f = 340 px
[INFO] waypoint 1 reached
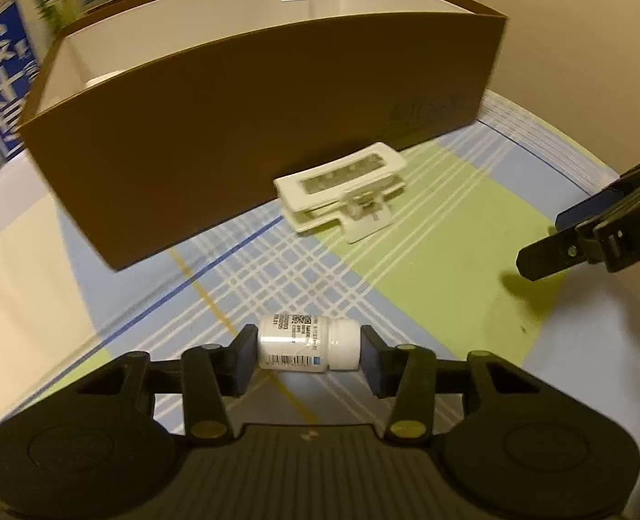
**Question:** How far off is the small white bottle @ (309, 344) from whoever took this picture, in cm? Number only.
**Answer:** 13.3

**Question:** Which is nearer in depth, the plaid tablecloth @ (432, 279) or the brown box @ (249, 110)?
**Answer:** brown box

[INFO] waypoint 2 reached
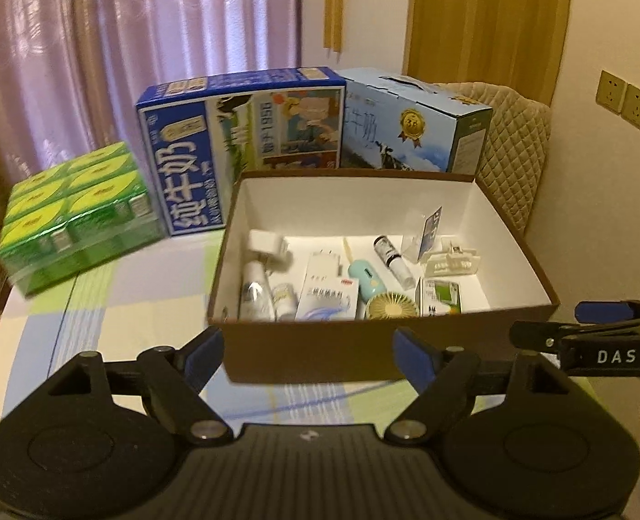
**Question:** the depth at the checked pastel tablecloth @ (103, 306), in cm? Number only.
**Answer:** 36.9

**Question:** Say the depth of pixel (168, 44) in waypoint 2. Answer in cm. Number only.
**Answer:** 98.1

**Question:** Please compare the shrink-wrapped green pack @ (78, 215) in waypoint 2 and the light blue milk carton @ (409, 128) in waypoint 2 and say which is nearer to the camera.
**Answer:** shrink-wrapped green pack

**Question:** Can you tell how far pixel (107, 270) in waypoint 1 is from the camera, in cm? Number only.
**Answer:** 18.0

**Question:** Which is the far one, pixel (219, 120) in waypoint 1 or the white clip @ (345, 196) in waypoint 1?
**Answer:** white clip @ (345, 196) in waypoint 1

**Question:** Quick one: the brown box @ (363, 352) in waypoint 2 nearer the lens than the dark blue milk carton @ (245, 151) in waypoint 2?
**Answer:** yep

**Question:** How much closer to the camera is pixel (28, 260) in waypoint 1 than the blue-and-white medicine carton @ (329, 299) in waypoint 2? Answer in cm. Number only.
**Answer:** 17.5

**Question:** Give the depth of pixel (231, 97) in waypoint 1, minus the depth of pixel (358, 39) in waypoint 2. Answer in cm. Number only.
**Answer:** -52.9

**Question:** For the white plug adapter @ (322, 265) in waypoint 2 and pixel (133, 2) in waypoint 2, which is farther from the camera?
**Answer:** pixel (133, 2) in waypoint 2

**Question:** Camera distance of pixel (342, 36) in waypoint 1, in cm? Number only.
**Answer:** 14.1

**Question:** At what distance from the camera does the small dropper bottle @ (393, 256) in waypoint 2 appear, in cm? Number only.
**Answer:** 43.1

